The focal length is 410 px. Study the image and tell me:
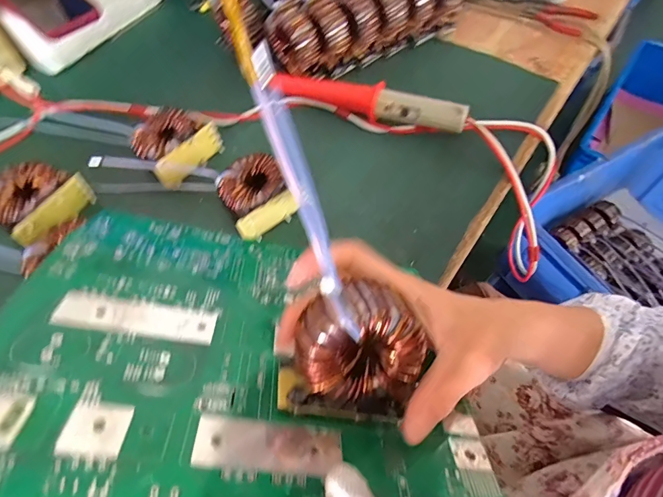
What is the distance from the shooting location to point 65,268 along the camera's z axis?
0.266 m

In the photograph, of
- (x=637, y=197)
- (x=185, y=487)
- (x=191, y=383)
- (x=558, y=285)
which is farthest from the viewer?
(x=637, y=197)

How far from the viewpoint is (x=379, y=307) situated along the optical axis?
0.207 metres

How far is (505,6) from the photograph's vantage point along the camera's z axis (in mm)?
570

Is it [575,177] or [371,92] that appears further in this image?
[575,177]

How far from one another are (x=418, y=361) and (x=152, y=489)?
13.8cm

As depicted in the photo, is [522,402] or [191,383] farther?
[522,402]

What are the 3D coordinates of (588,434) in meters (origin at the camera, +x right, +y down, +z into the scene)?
(0.256, 0.185, 0.405)

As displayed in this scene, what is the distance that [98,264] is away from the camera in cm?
27.8

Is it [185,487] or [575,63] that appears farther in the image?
[575,63]

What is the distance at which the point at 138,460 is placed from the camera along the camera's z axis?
18.2 centimetres

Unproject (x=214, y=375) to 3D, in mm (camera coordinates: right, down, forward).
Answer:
(-66, 72, 230)

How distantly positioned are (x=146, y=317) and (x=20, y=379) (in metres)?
0.069

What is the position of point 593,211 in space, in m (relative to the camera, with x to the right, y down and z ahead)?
(0.561, -0.080, 0.871)

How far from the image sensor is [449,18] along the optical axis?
0.534m

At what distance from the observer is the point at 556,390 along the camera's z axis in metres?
0.325

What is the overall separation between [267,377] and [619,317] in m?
0.264

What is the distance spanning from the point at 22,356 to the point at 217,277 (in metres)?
0.123

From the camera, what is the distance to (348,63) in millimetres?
507

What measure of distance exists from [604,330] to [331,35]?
40.9 cm

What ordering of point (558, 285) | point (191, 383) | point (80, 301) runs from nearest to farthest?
point (191, 383) → point (80, 301) → point (558, 285)

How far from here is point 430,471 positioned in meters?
0.220

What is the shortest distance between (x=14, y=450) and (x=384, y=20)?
50.9 cm
